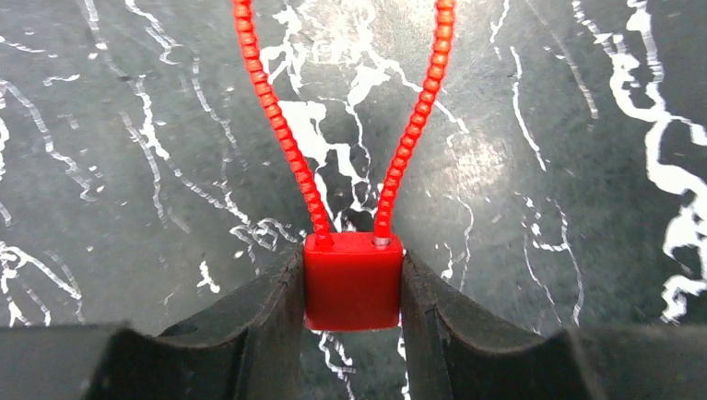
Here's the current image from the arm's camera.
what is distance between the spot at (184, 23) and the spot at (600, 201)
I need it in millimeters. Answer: 193 mm.
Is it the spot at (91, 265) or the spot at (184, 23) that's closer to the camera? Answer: The spot at (184, 23).
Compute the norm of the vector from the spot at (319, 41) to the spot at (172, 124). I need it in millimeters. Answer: 71 mm.
